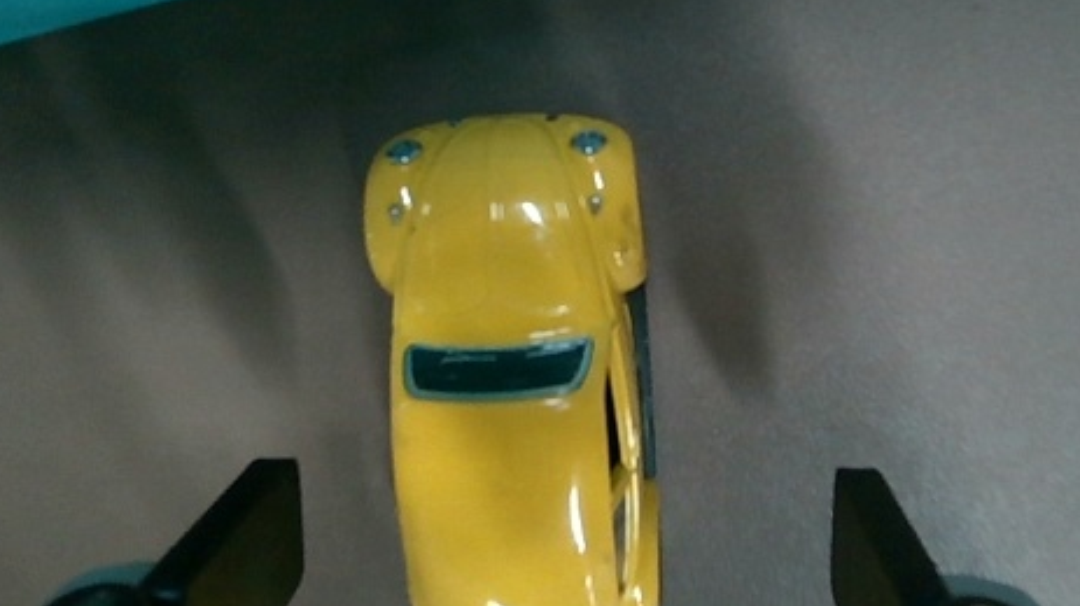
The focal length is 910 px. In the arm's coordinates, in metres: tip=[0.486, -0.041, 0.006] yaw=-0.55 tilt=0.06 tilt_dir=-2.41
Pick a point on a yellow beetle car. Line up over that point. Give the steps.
Yellow beetle car: pixel (521, 378)
Going straight down, the gripper lands at: (568, 517)
Error right in the image ≈ -0.005 m
Error up in the image ≈ 0.033 m
Image right, in the arm's axes = (cos(yaw), sin(yaw)) = (cos(-0.55), sin(-0.55)) = (0.853, -0.523)
Image up, in the arm's axes = (-sin(yaw), cos(yaw)) = (0.523, 0.853)
Move = error right × image right + error up × image up = -0.005 × (0.853, -0.523) + 0.033 × (0.523, 0.853) = (0.013, 0.031) m
New position = tip + move = (0.486, -0.041) + (0.013, 0.031) = (0.499, -0.010) m
Distance to move = √(0.013² + 0.031²) = 0.034 m
Lined up already (within 0.02 m)? 0.034 ≥ 0.02, so no
